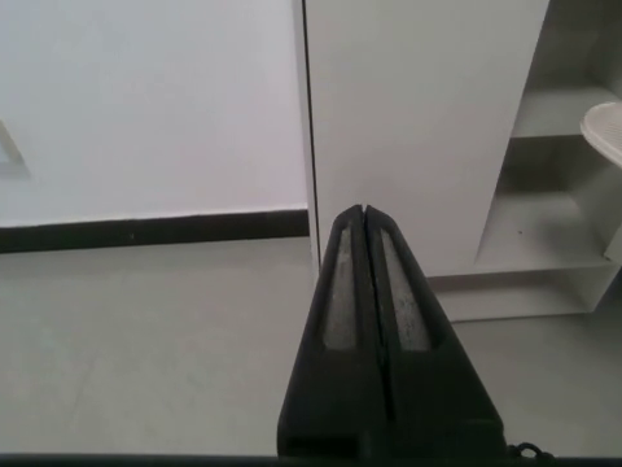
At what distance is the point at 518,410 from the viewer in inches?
22.24

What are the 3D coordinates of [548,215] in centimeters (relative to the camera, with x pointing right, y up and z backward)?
(36.2, 2.7, -62.8)

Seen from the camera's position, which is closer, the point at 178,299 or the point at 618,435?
the point at 618,435

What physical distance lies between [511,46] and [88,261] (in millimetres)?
732

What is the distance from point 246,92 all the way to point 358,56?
0.29 m

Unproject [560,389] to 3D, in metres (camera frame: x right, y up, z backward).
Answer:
(0.355, -0.223, -0.581)

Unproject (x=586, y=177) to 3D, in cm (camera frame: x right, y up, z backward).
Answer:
(40.9, 8.4, -60.9)

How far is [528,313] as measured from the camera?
25.89 inches

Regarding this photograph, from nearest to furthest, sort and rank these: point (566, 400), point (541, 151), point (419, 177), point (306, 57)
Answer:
point (306, 57) → point (419, 177) → point (566, 400) → point (541, 151)

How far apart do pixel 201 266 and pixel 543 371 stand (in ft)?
1.87

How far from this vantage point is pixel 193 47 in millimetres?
583

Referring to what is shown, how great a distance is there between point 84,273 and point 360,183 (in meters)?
0.55

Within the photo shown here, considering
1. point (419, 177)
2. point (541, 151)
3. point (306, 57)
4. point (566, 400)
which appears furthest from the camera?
point (541, 151)

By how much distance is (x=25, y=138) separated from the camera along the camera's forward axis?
65.6 centimetres

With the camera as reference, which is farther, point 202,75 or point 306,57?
point 202,75

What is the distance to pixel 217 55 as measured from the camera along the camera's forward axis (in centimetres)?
58.9

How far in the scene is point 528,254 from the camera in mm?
588

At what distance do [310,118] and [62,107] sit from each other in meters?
0.43

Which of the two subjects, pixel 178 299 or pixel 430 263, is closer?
pixel 430 263

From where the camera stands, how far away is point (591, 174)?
1.952 ft

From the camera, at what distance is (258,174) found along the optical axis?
0.71 m

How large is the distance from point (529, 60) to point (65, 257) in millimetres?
781

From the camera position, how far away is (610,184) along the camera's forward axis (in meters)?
0.56
